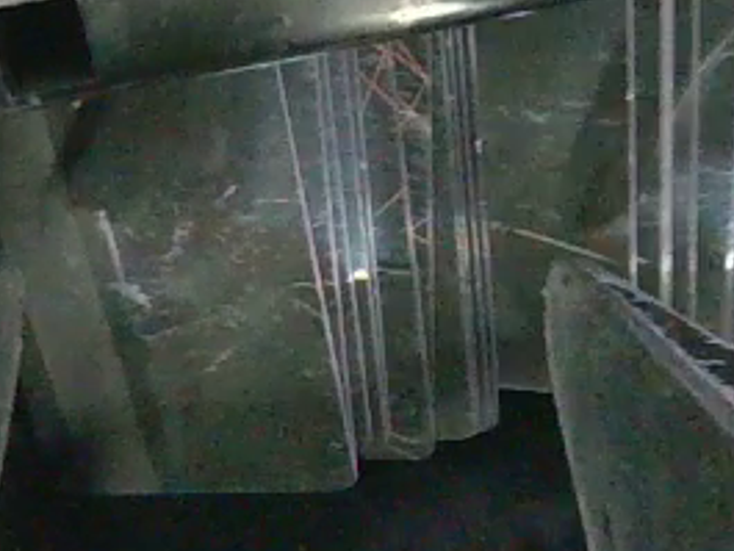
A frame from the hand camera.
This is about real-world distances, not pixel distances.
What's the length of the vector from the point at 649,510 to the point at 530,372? ~8.9 centimeters
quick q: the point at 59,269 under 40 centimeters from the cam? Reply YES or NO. YES
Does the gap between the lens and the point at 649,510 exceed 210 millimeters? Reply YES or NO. NO
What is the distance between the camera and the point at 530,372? ~20.5 centimeters
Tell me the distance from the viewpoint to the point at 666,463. ~11.0 centimeters
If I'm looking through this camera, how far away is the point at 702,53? ~17.3 centimeters
